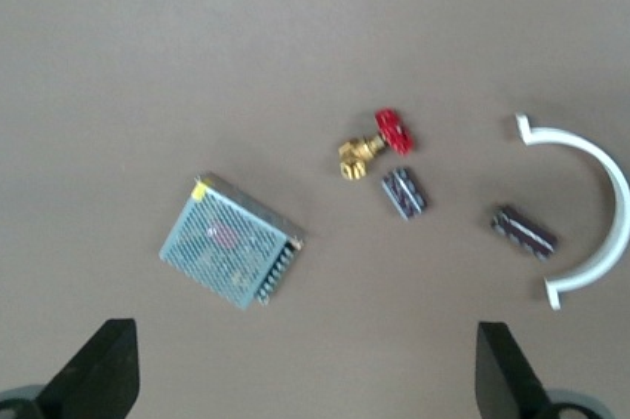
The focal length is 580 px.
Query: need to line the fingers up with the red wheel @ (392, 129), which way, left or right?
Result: Looks like right.
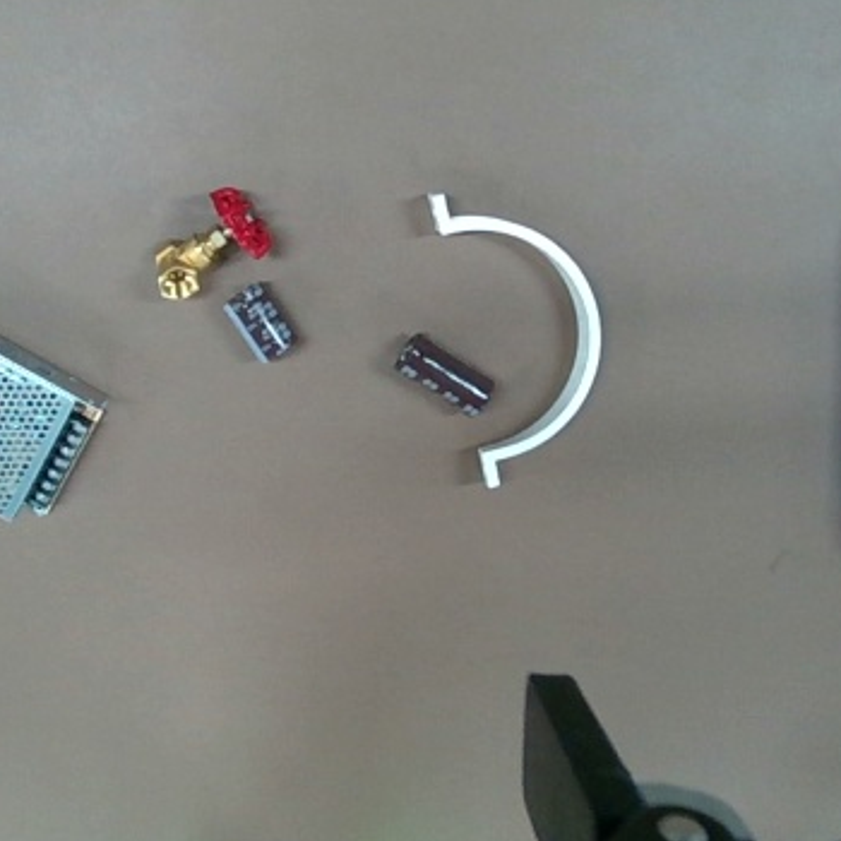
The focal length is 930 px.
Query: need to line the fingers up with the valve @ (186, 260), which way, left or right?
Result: Looks like left.
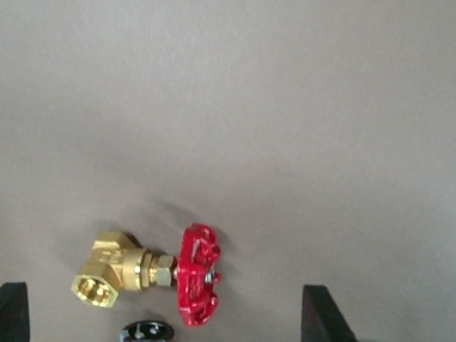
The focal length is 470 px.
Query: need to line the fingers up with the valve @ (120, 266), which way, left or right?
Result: Looks like left.
